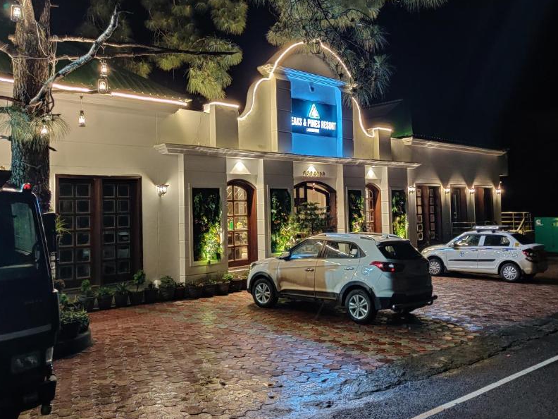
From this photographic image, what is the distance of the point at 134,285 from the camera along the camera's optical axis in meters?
13.3

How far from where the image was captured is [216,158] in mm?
14717

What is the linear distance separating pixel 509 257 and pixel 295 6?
10.3 meters

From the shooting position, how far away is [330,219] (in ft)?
54.8

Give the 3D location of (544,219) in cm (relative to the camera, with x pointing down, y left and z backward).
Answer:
(43, -1205, -2218)

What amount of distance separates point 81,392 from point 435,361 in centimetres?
497

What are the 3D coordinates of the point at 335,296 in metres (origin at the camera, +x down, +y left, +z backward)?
(1.78, -1.16, -10.25)

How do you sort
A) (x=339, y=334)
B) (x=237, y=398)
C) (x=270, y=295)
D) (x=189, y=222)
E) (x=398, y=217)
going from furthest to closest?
(x=398, y=217) > (x=189, y=222) > (x=270, y=295) > (x=339, y=334) > (x=237, y=398)

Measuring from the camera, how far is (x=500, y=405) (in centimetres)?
560

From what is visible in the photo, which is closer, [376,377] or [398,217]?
[376,377]

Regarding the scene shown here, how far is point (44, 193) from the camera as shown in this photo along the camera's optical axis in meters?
8.90

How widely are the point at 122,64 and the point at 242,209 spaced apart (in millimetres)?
5816

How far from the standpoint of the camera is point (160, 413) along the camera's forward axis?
19.1 feet

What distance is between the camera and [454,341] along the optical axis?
340 inches

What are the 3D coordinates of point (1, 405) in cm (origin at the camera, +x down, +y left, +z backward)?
(176, 249, -462)

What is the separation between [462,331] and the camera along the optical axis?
9.22m

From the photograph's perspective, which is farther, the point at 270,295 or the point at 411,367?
the point at 270,295

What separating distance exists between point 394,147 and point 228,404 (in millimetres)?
16550

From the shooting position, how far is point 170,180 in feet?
46.2

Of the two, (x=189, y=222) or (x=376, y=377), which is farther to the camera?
(x=189, y=222)

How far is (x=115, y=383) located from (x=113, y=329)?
129 inches

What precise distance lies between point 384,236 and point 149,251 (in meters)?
6.67

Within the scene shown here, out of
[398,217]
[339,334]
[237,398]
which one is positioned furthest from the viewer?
[398,217]
